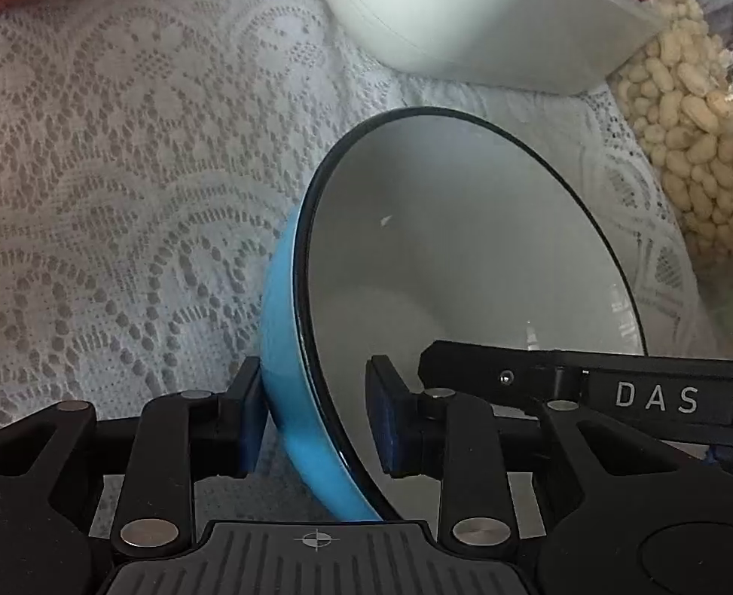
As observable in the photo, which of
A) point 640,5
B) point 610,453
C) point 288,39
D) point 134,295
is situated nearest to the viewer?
point 610,453

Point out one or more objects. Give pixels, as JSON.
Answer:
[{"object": "blue bowl", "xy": [291, 339]}]

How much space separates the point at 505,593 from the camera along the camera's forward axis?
5.5 centimetres

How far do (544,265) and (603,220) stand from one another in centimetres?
17.6

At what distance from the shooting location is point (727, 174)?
319 millimetres

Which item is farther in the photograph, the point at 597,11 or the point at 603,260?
the point at 597,11

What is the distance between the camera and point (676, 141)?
1.105 ft

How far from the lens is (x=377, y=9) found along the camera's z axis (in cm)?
24.2

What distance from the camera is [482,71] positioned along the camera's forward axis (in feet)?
0.960

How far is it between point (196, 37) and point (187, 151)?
6.1 cm

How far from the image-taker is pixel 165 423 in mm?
90

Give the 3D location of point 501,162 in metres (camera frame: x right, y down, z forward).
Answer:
(0.046, -0.045, 0.184)

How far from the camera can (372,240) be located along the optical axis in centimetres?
18.6

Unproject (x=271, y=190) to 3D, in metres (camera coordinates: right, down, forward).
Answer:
(-0.035, -0.040, 0.207)

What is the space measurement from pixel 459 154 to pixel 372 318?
62 millimetres

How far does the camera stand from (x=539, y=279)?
0.205 metres

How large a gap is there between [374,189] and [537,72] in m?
0.203

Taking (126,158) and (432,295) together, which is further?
(432,295)
